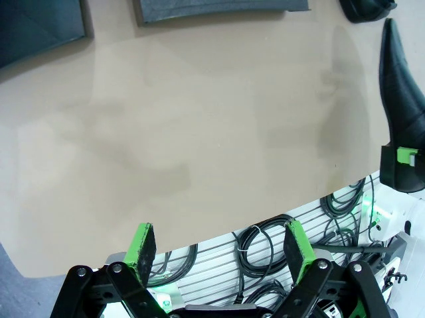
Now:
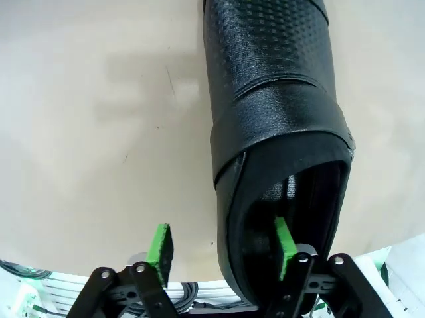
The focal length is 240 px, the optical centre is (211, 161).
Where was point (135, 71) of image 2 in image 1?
[300, 88]
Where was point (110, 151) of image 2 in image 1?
[294, 126]
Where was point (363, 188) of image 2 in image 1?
[380, 122]
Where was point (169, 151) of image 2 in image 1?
[316, 121]
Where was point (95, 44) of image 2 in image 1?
[282, 77]
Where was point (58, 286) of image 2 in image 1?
[192, 281]
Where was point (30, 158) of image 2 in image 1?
[252, 141]
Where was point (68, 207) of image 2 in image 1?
[274, 164]
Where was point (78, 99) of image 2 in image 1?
[279, 104]
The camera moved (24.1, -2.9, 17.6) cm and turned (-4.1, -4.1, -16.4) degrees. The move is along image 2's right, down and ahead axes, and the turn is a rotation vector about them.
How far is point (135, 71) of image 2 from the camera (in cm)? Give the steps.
In image 1: (300, 88)
Lens distortion: too large to triangulate
Estimated depth ≈ 14.9 cm
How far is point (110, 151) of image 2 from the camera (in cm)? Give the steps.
In image 1: (294, 126)
Lens distortion: too large to triangulate
Estimated depth ≈ 16.6 cm
